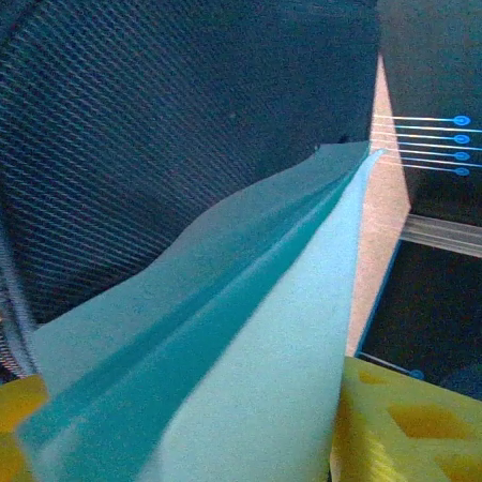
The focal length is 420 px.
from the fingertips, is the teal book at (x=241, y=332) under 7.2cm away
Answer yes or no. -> yes
